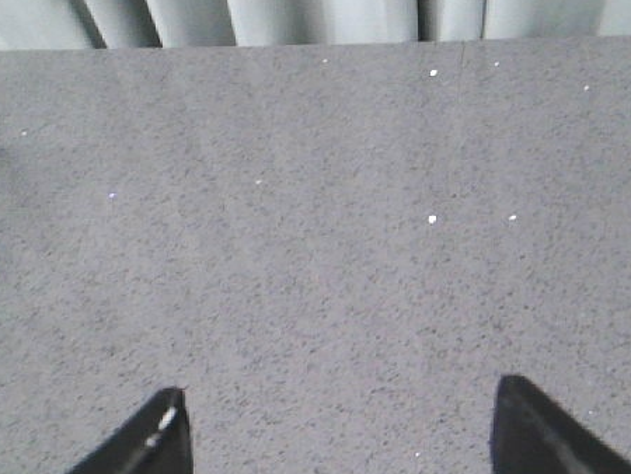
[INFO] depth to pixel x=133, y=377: 17.8 inches
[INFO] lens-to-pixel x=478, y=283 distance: 17.8 inches
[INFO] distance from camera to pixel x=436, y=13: 25.4 inches
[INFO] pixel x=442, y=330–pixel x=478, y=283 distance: 1.7 inches
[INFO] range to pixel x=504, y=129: 21.6 inches
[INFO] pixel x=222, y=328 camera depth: 18.4 inches
